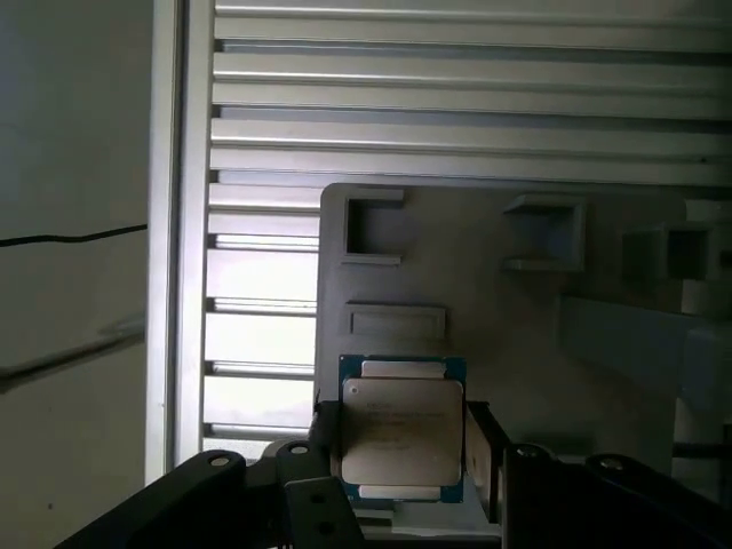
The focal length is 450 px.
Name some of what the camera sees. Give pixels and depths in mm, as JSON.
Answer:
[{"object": "grey plastic fixture plate", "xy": [480, 287], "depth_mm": 268}, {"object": "small square silver-topped cpu", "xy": [403, 424], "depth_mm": 157}]

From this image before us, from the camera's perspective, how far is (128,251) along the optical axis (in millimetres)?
1118

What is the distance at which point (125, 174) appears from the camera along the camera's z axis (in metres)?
1.110

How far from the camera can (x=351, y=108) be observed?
0.896 ft

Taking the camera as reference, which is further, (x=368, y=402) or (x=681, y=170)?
(x=681, y=170)

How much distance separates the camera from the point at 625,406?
27.0 centimetres

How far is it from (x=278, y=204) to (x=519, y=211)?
0.465ft

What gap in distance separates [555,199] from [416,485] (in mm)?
155

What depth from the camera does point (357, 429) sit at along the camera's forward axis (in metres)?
0.157

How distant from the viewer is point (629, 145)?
0.884 ft

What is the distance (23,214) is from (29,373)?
0.402 metres

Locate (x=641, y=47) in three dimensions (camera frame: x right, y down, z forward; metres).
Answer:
(0.164, -0.139, 0.267)

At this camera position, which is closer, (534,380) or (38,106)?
(534,380)

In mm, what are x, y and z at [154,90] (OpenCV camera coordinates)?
(-130, -116, 275)

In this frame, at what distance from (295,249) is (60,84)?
1189 millimetres

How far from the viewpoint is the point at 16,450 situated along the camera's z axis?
1143 millimetres

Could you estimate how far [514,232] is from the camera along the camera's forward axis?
0.266 metres

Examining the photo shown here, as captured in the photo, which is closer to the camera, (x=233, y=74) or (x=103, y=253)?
(x=233, y=74)
